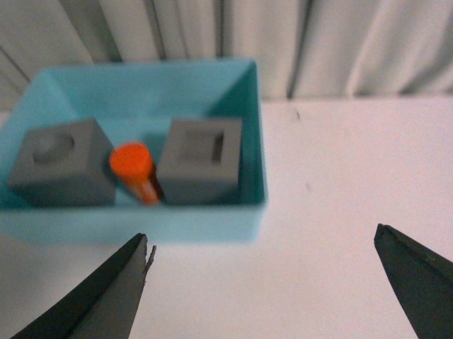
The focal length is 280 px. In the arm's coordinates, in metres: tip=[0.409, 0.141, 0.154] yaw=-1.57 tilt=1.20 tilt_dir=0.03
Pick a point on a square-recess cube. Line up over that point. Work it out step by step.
Square-recess cube: at (199, 164)
Spot straight below the gripper: (251, 338)
Offset right in the picture: about -0.050 m
Offset up in the picture: about 0.154 m
Picture right, in the arm's axes = (cos(yaw), sin(yaw)) = (cos(-1.57), sin(-1.57)) = (0.001, -1.000)
Picture up, in the arm's axes = (-sin(yaw), cos(yaw)) = (1.000, 0.001)
Move = offset right * picture right + offset up * picture up = -0.050 * (0.001, -1.000) + 0.154 * (1.000, 0.001) = (0.154, 0.050) m
New position = tip + move = (0.409, 0.141) + (0.154, 0.050) = (0.563, 0.191) m
Distance to move = sqrt(0.154^2 + 0.050^2) = 0.162 m
Lined up to begin with (within 0.02 m)? 0.162 >= 0.02, so no
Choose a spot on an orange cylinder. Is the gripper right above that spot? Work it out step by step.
Orange cylinder: at (131, 160)
Spot straight below the gripper: (251, 338)
Offset right in the picture: about -0.127 m
Offset up in the picture: about 0.162 m
Picture right, in the arm's axes = (cos(yaw), sin(yaw)) = (cos(-1.57), sin(-1.57)) = (0.001, -1.000)
Picture up, in the arm's axes = (-sin(yaw), cos(yaw)) = (1.000, 0.001)
Move = offset right * picture right + offset up * picture up = -0.127 * (0.001, -1.000) + 0.162 * (1.000, 0.001) = (0.162, 0.127) m
New position = tip + move = (0.409, 0.141) + (0.162, 0.127) = (0.571, 0.268) m
Distance to move = sqrt(0.162^2 + 0.127^2) = 0.206 m
Lined up (within 0.02 m)? 0.206 >= 0.02, so no
